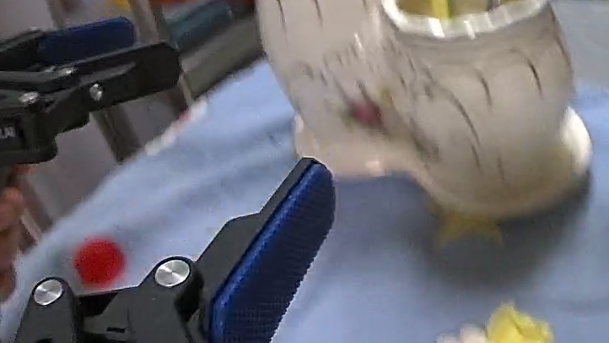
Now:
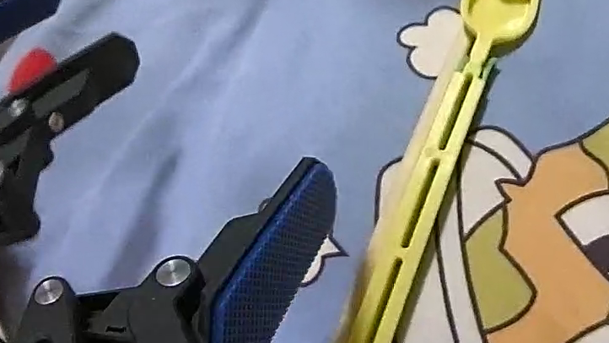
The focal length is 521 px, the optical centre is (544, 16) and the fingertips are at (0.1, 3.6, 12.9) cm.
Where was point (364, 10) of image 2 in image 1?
[411, 316]
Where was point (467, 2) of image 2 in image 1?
[493, 330]
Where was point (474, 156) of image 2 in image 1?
out of view
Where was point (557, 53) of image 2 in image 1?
out of view
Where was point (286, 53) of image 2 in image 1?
[341, 335]
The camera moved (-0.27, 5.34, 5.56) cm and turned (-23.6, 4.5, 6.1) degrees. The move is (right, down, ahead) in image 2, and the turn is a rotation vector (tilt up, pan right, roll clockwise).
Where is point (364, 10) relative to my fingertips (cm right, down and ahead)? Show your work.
Same point in image 1: (411, 316)
Lens distortion: too large to triangulate
Depth ~ 18.3 cm
Right of the camera ~ -6.6 cm
Down from the camera ~ -0.2 cm
From the fingertips = (right, down, depth) - fingertips = (-6.6, -0.2, 18.3) - (0.1, 3.6, 12.9) = (-6.7, -3.8, 5.4) cm
Between the fingers? no
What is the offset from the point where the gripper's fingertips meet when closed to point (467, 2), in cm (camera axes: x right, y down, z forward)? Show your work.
Same point in image 1: (493, 330)
Lens distortion: too large to triangulate
Depth ~ 17.1 cm
Right of the camera = (x - centre x) * depth / focal length = (467 - 544) * 17.1 / 521 = -2.5 cm
Down from the camera = (y - centre y) * depth / focal length = (2 - 16) * 17.1 / 521 = -0.5 cm
From the fingertips = (right, down, depth) - fingertips = (-2.5, -0.5, 17.1) - (0.1, 3.6, 12.9) = (-2.6, -4.1, 4.2) cm
Between the fingers? no
